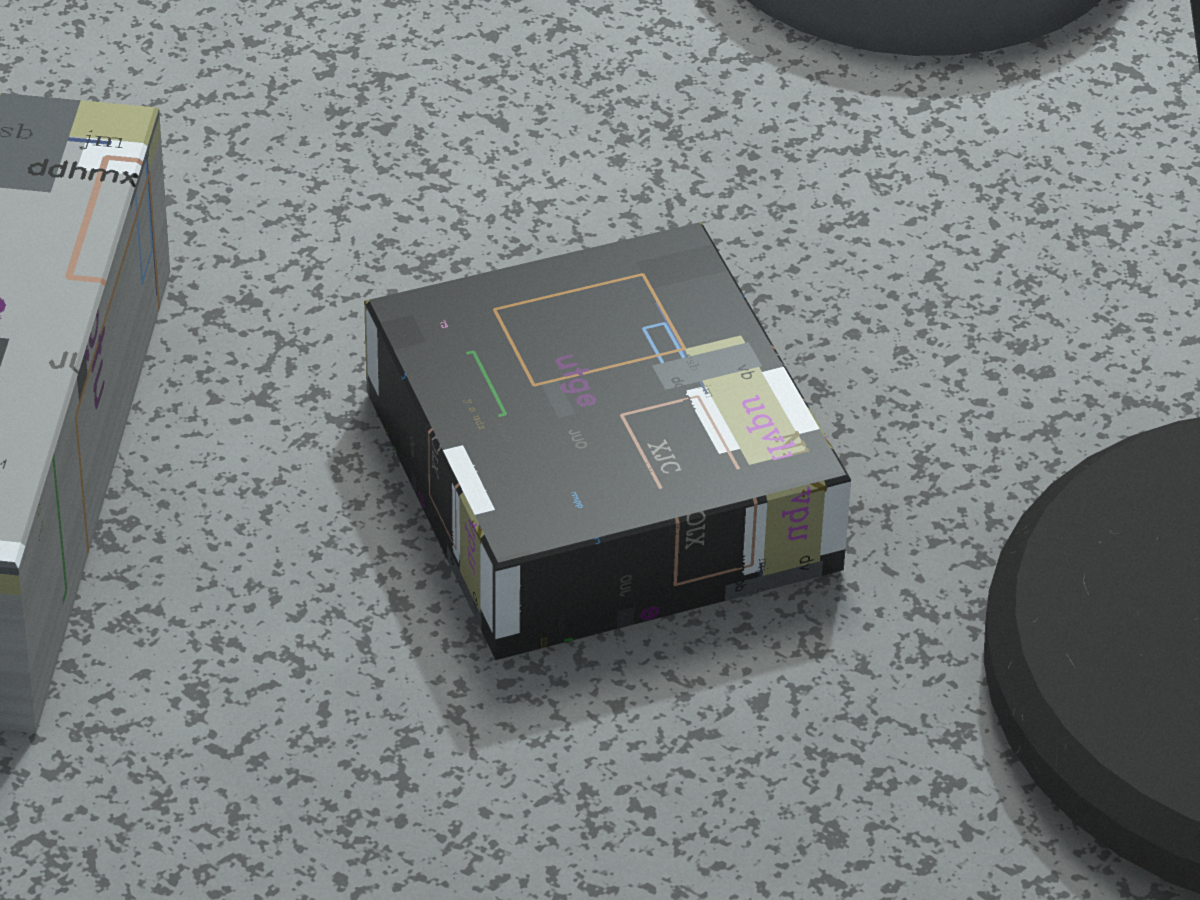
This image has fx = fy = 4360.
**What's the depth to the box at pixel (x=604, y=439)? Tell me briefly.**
The distance from the camera to the box at pixel (x=604, y=439) is 84.1 cm.

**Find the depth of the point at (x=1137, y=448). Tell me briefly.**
Along the camera's viewing axis, the point at (x=1137, y=448) is 85.4 cm out.

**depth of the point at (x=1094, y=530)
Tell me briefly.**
The point at (x=1094, y=530) appears at a camera distance of 83.8 cm.

